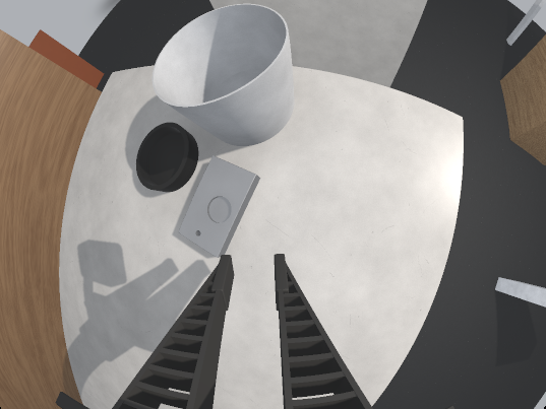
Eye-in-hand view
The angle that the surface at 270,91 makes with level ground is 87 degrees.
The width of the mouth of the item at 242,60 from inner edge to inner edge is 98 mm.
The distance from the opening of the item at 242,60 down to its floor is 81 mm.
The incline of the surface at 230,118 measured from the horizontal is 87 degrees.
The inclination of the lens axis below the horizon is 78 degrees.
